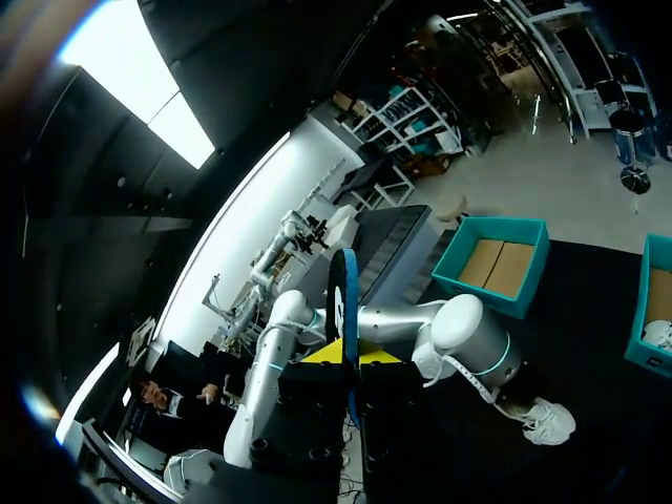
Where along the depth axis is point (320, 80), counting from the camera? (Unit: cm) Its depth is about 332.2cm.
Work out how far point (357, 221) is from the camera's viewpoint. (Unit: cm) About 234.6cm from the camera.
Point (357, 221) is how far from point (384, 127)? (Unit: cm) approx 273.8cm
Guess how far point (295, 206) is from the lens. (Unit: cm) 448.8cm.
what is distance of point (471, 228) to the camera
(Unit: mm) Approximately 842mm.
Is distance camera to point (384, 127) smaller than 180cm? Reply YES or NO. NO.
